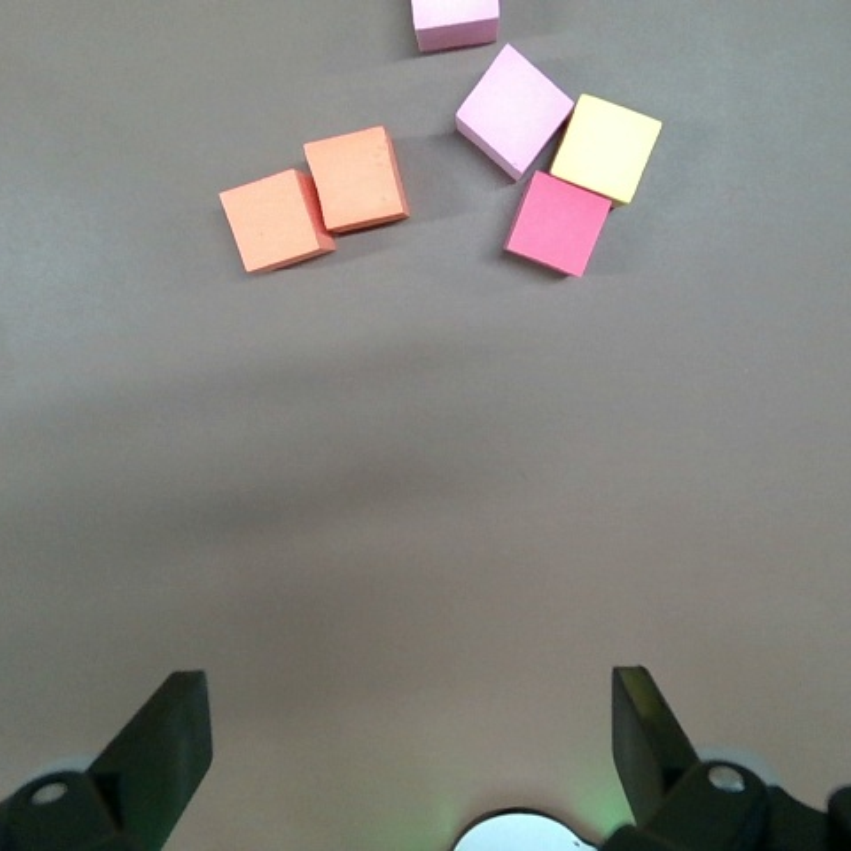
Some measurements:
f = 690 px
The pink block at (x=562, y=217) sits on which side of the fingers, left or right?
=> right
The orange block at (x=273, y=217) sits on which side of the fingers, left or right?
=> left
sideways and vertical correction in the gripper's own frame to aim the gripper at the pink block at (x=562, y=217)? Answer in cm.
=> 9.1 to the right, 17.4 up
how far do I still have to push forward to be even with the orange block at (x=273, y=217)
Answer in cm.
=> 36.7
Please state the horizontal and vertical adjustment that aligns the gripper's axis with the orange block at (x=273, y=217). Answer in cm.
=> 12.2 to the left, 17.5 up
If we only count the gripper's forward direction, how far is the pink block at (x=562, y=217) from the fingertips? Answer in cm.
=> 36.1
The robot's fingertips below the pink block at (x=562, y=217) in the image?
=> yes
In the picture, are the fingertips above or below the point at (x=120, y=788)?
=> above
